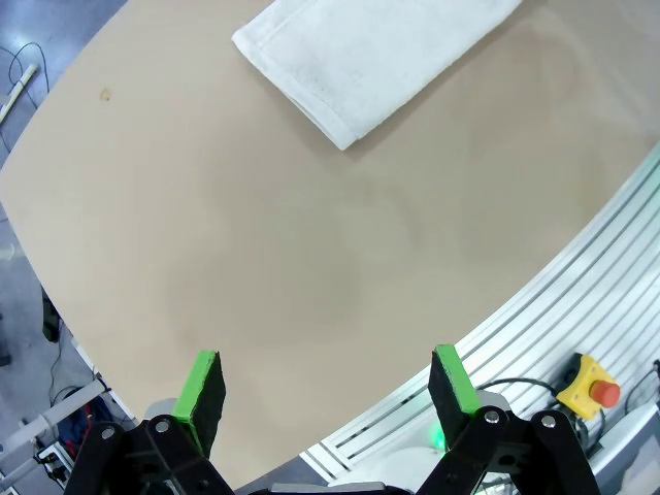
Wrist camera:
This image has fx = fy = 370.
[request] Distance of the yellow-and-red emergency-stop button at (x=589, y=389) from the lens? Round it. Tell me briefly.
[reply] Somewhere near 17 inches.
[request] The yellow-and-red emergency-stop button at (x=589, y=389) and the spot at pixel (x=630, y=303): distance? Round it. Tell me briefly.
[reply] Straight line: 7 inches.
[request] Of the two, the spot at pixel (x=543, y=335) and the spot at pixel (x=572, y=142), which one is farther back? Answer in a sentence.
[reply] The spot at pixel (x=543, y=335) is deeper.
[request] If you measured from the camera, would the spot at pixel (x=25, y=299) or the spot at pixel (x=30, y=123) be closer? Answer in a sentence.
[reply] The spot at pixel (x=30, y=123) is nearer the lens.
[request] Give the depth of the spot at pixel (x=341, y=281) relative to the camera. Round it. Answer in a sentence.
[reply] I'd say 15 inches.
